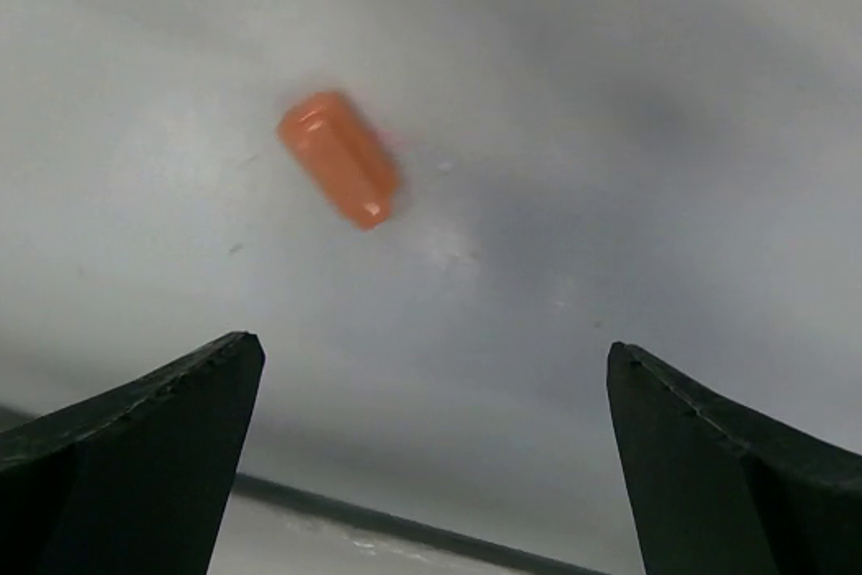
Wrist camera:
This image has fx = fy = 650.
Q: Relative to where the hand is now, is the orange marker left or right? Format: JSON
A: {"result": "left"}
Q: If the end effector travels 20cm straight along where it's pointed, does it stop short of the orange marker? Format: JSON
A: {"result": false}
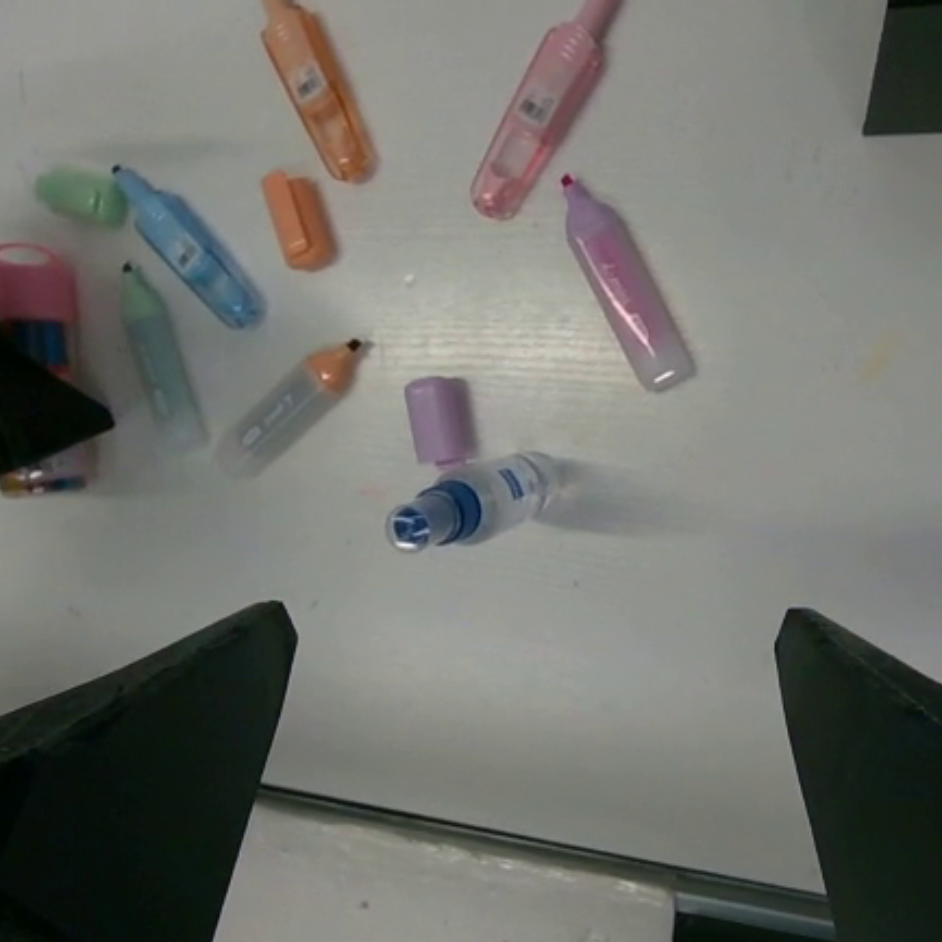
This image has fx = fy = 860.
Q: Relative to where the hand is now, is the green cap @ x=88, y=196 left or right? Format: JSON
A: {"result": "left"}
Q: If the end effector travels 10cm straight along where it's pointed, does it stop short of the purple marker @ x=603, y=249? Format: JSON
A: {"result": true}
